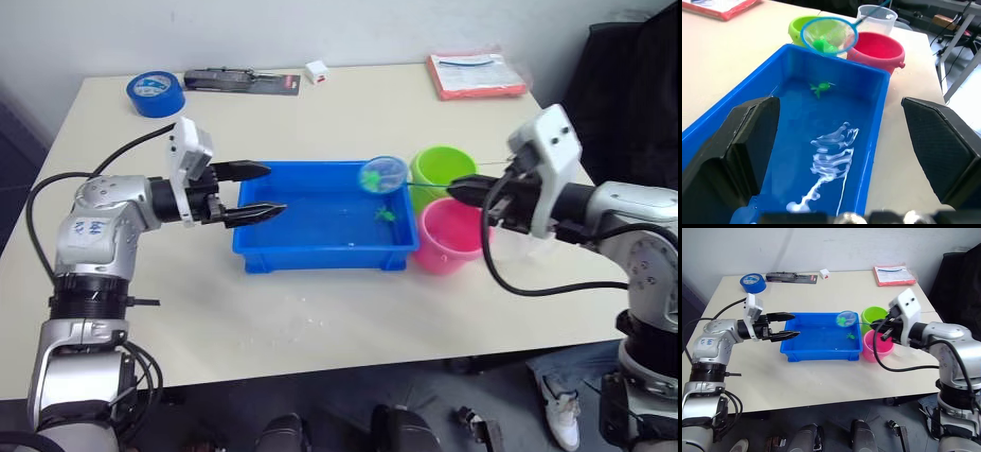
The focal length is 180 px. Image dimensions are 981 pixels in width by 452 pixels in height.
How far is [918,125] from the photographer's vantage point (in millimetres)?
84

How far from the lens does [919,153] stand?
8.3 centimetres

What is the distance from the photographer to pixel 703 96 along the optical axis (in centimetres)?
31.2

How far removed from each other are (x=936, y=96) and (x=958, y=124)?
0.381 m

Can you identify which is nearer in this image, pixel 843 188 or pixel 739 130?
pixel 739 130

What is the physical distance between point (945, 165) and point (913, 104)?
32mm

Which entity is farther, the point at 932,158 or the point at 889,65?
the point at 889,65

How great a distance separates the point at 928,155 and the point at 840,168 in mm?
161

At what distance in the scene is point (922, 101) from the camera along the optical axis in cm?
8.8

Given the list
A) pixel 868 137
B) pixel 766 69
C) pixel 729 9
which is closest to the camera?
pixel 868 137

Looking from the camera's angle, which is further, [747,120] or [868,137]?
[868,137]

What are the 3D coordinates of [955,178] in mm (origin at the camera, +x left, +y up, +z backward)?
(-42, -23, -61)

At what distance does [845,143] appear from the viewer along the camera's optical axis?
25.5 centimetres

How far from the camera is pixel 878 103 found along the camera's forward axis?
23.0 cm

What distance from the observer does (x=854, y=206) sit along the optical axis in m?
0.122

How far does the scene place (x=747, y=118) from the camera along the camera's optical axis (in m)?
0.065

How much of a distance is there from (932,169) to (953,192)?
1.1 cm

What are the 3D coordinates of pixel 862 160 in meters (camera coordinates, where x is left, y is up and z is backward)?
(-0.028, -0.042, -0.160)

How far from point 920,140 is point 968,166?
0.087 ft

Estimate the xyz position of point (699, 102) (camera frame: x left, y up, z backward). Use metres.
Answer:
(0.216, 0.016, -0.299)

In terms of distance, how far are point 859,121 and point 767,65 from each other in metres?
0.163

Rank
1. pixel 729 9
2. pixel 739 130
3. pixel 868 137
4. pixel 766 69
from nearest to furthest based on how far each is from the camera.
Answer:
pixel 739 130 < pixel 868 137 < pixel 766 69 < pixel 729 9

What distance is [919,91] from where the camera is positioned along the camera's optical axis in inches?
15.81
